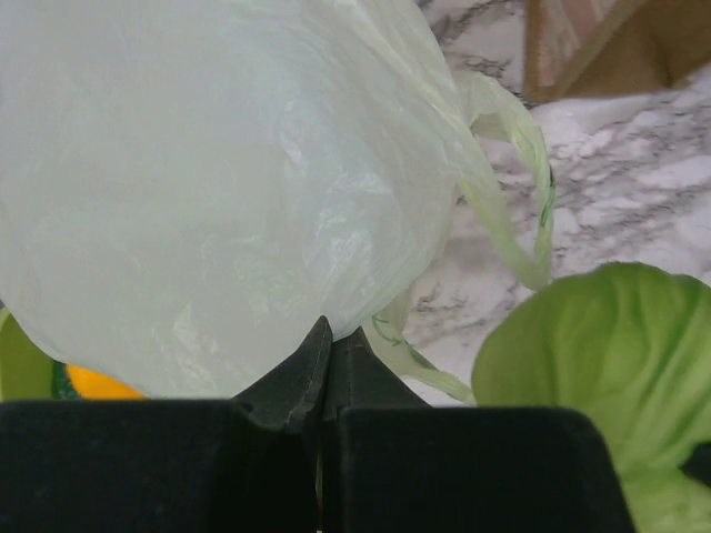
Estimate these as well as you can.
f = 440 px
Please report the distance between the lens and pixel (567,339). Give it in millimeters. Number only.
141

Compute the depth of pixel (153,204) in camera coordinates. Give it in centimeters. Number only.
19.8

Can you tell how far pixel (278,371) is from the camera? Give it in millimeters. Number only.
94

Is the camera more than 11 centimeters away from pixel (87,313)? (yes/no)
yes

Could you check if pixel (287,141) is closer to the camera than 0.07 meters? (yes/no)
no

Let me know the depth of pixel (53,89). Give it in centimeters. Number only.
20.7

